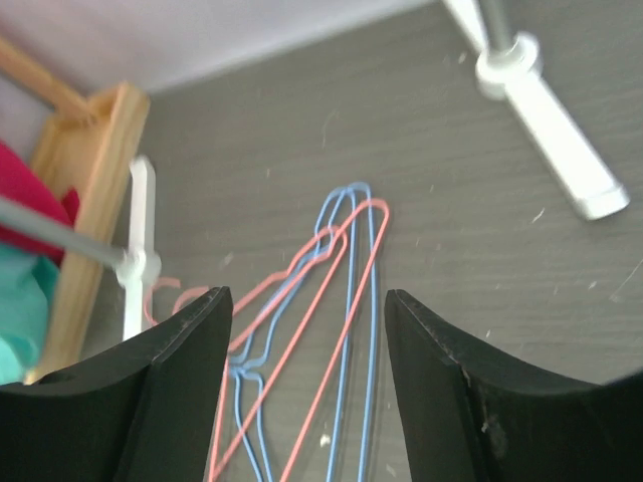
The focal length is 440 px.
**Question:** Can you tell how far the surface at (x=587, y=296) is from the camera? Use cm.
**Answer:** The camera is 33.4 centimeters from the surface at (x=587, y=296).

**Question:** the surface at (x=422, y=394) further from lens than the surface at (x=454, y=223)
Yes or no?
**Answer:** No.

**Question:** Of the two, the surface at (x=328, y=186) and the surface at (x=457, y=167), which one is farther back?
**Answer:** Probably the surface at (x=328, y=186).

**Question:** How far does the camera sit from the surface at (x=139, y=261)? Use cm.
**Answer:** About 56.4 centimeters.

